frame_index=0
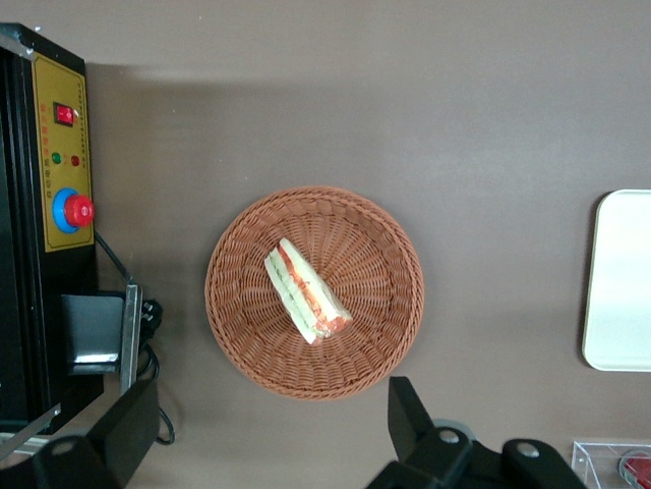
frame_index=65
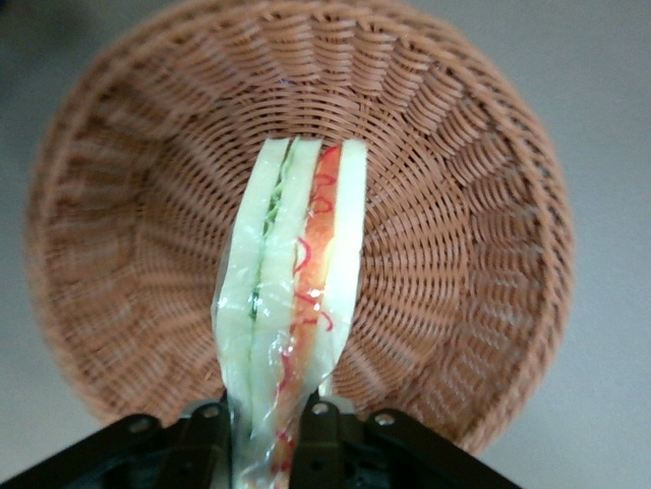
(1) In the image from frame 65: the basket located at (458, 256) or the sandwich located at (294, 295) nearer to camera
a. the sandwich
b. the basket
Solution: a. the sandwich
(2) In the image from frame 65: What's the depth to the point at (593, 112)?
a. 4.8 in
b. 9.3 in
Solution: b. 9.3 in
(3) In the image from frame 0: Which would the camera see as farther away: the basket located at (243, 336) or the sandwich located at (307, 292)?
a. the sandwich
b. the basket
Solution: b. the basket
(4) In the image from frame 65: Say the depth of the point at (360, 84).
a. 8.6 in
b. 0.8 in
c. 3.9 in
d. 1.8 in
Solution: a. 8.6 in
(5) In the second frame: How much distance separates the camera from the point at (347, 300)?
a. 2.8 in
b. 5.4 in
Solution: b. 5.4 in
